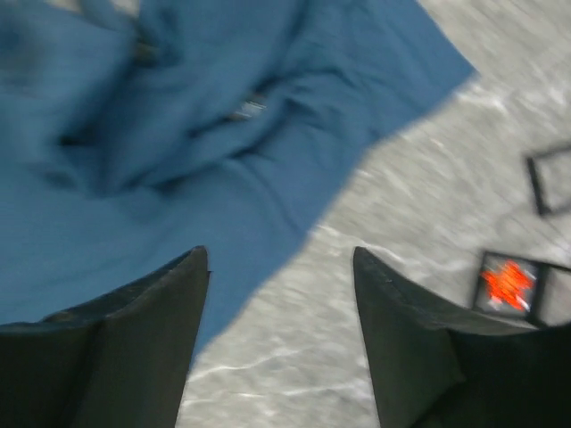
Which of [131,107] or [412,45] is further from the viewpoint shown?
[412,45]

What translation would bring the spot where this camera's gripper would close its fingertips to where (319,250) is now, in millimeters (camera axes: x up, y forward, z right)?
(-20, 205, 33)

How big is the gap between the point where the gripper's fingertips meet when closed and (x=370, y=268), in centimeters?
4.5

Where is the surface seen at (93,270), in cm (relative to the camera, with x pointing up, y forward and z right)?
(-5.6, 33.2, -19.0)

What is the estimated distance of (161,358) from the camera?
0.095m

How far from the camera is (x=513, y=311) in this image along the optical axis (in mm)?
361

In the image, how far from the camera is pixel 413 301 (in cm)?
8.7

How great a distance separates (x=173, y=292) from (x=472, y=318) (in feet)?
0.260

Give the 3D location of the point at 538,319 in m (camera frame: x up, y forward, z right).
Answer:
(-0.111, 0.359, 0.255)

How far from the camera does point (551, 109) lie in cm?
36.5

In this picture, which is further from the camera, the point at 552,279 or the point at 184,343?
the point at 552,279

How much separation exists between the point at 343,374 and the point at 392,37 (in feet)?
1.122

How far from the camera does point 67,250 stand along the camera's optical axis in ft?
1.081

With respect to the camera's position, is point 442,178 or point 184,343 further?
point 442,178

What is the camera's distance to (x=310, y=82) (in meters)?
0.320

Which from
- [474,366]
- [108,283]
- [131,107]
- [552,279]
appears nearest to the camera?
[474,366]

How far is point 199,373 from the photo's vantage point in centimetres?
35.2

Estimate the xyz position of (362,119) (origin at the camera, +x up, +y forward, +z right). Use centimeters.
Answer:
(8.5, 32.4, 6.5)

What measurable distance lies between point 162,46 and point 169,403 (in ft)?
0.995

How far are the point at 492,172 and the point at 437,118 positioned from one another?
0.082 m

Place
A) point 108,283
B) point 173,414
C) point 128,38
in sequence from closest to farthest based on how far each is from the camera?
point 173,414 → point 128,38 → point 108,283

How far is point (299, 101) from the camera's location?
316 millimetres

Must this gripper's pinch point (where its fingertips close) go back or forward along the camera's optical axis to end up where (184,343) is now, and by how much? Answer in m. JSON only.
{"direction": "back", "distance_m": 0.036}

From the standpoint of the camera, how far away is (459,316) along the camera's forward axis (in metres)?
0.077

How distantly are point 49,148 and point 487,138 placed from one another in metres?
0.379

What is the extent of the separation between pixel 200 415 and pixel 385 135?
0.340m

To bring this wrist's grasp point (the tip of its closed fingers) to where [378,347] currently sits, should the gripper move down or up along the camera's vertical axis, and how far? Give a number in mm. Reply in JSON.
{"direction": "down", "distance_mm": 21}
